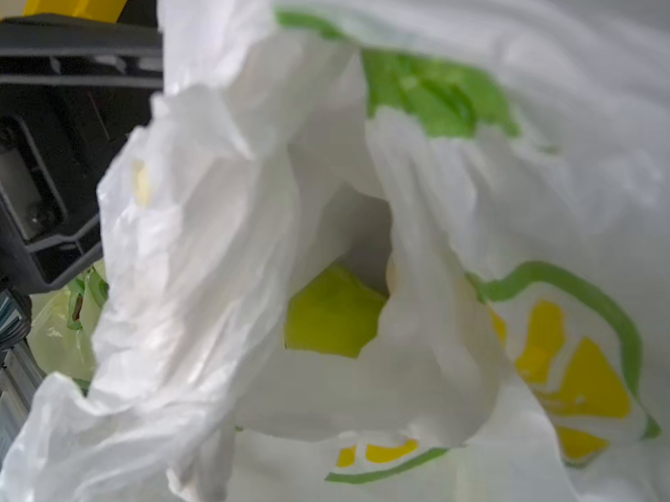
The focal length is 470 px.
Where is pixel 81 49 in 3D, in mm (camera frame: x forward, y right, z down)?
(94, -55, -42)

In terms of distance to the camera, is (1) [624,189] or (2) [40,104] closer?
(1) [624,189]

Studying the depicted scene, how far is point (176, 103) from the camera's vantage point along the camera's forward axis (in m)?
0.067

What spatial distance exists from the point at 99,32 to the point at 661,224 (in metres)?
0.105

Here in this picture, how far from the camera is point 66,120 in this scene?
0.115m

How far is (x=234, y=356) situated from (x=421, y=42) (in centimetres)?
5.2

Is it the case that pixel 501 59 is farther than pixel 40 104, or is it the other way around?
pixel 40 104

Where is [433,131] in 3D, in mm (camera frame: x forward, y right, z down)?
(76, 13, -16)

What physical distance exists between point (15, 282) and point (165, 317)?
0.074m

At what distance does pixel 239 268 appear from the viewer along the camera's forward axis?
7.8 centimetres

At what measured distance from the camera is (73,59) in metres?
0.097

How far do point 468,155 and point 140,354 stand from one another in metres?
0.061

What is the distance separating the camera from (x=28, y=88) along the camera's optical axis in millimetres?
103

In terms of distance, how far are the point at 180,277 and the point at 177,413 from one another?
2.5 cm

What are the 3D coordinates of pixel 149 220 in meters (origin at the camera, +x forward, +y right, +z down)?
(0.073, -0.030, -0.005)

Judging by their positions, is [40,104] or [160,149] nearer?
[160,149]

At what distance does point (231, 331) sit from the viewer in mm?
80

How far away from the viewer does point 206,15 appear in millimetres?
75

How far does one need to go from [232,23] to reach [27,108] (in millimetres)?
69

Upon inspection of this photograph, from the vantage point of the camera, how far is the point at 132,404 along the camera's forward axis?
0.083 m

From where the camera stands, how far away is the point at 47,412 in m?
0.089
